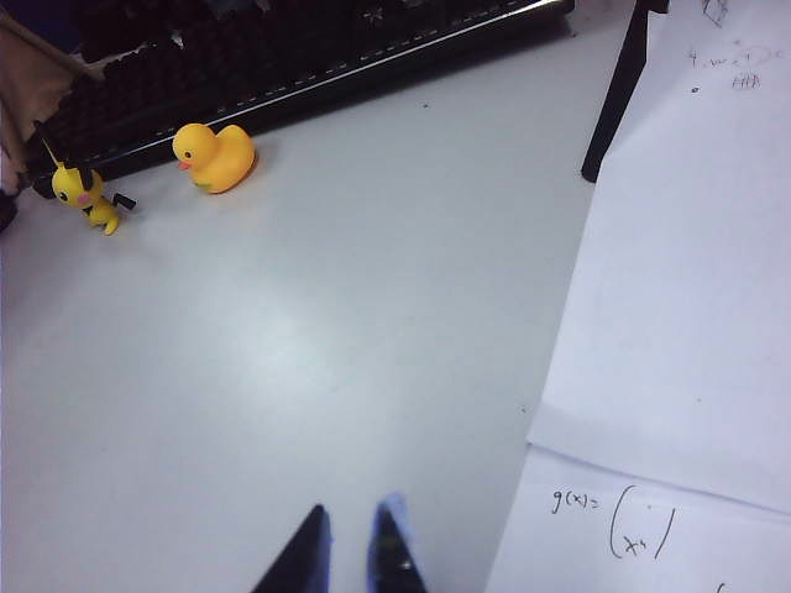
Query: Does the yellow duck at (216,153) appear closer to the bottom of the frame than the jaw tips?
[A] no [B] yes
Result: A
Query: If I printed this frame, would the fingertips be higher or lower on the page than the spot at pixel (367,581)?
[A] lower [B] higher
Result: B
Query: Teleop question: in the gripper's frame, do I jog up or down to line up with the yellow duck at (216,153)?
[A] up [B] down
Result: B
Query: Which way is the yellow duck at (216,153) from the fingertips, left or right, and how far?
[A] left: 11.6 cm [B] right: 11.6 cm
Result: A
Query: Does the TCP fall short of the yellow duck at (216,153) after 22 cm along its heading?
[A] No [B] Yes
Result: B
